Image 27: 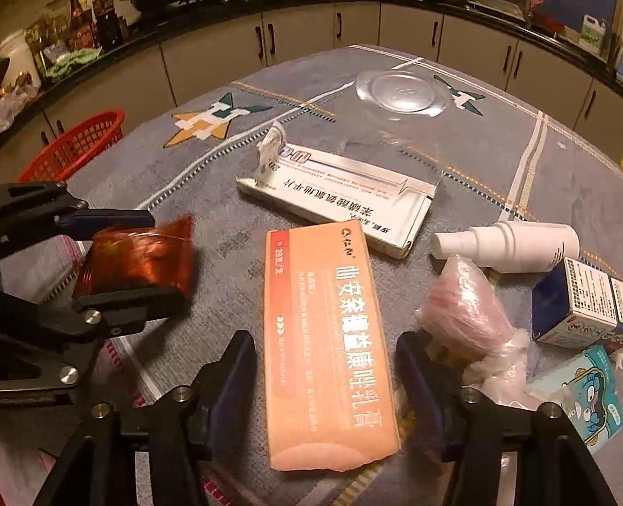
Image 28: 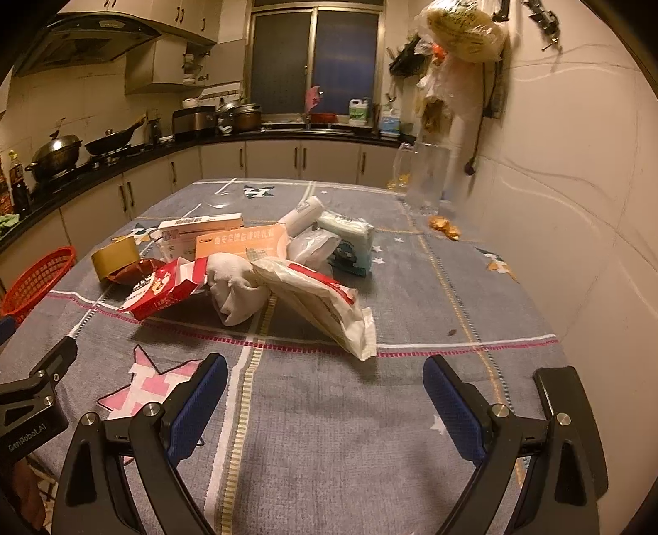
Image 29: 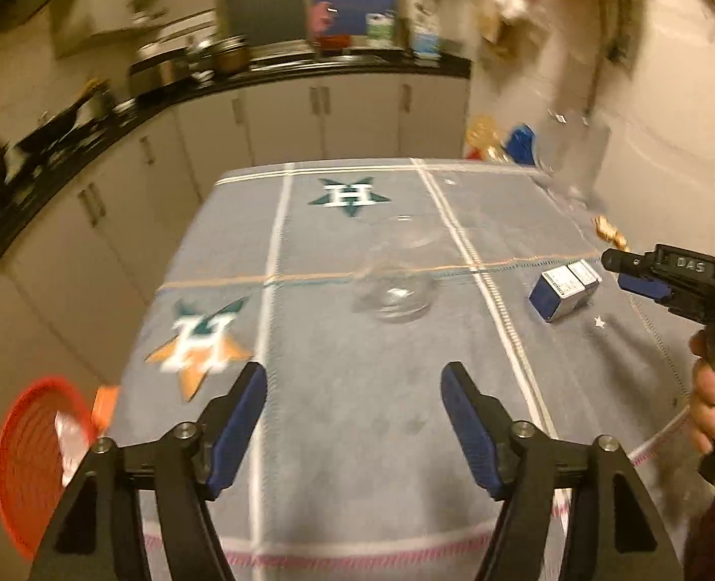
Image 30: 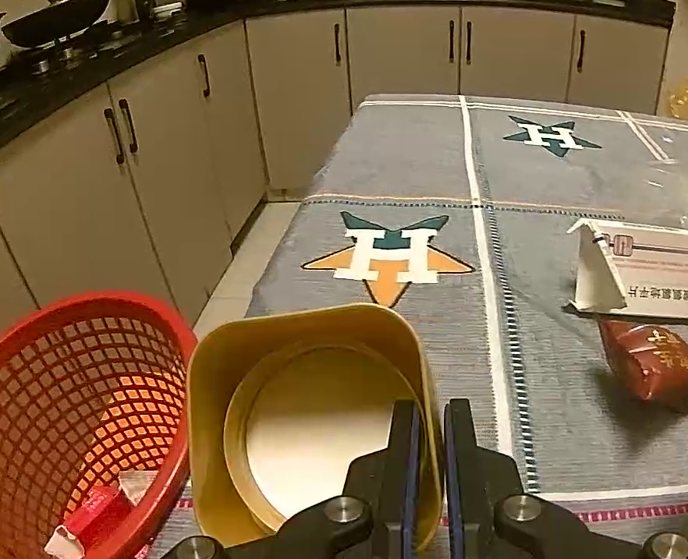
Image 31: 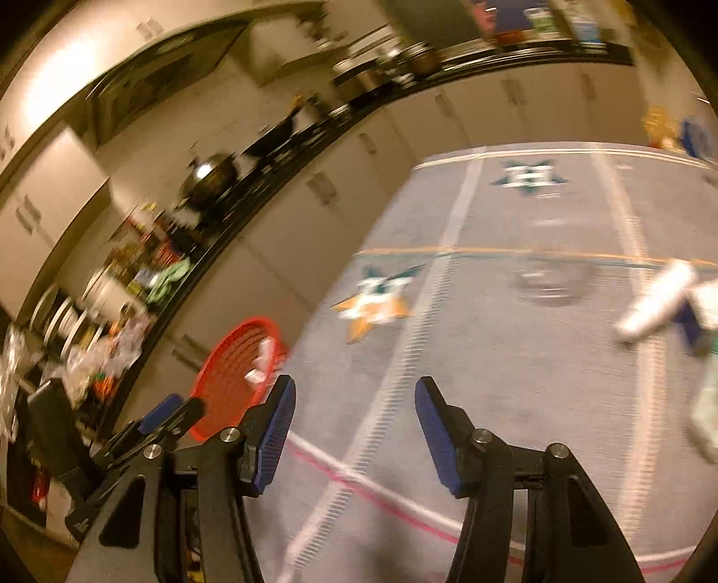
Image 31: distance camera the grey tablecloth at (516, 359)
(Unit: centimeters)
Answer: 17.5 cm
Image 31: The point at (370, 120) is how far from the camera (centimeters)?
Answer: 117.8 cm
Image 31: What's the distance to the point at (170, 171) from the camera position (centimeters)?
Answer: 99.8 cm
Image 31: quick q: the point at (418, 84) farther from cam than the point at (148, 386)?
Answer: yes
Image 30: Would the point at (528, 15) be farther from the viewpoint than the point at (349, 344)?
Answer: yes
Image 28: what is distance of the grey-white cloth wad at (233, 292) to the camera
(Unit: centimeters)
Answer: 18.9 cm
